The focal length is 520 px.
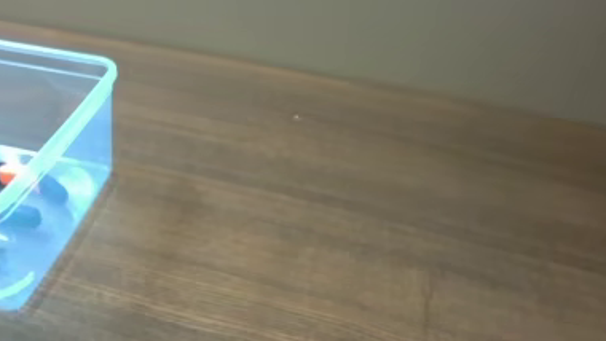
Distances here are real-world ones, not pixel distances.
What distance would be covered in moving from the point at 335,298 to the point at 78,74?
0.834 feet

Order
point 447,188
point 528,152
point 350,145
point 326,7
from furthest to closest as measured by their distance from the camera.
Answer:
point 326,7
point 528,152
point 350,145
point 447,188

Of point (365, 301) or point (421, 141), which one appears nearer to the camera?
point (365, 301)

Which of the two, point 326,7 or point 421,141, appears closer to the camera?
point 421,141

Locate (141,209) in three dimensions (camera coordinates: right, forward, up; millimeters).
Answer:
(-130, 402, -31)

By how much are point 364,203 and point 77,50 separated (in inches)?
15.51

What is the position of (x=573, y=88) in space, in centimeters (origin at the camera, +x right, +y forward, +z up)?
(29.6, 61.3, 9.0)

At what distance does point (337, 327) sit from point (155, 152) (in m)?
0.23

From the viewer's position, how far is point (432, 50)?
608 mm

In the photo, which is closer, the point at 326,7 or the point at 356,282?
the point at 356,282

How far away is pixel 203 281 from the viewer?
0.35m

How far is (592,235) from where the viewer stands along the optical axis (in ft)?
1.53

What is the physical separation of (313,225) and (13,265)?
22.2 cm

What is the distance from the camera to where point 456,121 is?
0.59 meters

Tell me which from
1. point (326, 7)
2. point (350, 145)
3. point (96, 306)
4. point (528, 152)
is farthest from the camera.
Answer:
point (326, 7)

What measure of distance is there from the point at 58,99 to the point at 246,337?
242 mm

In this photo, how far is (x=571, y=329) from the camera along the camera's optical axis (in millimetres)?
376

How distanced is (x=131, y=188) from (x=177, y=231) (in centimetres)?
6.4

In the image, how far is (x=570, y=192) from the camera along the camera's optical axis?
511 mm

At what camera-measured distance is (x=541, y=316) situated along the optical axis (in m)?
0.38

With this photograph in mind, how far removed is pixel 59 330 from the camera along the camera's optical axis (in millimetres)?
303

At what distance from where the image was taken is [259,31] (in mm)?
619

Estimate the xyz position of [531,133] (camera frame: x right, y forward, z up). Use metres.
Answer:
(0.244, 0.591, 0.039)
